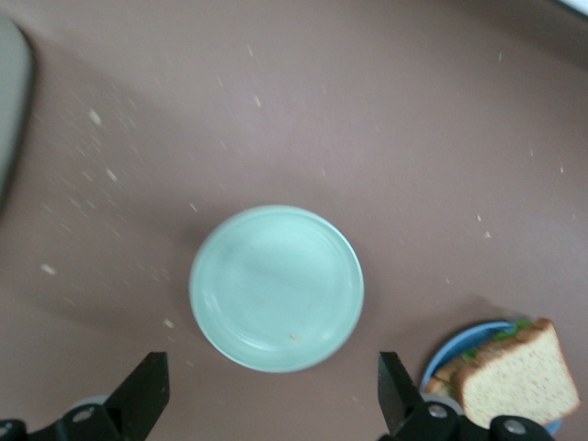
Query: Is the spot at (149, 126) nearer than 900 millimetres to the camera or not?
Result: yes
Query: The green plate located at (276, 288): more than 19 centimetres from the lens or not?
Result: yes
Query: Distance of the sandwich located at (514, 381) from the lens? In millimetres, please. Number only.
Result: 394
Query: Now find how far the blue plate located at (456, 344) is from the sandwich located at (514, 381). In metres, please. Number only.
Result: 0.072
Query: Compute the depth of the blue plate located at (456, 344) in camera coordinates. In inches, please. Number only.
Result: 17.6
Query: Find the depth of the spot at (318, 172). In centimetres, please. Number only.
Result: 42.1
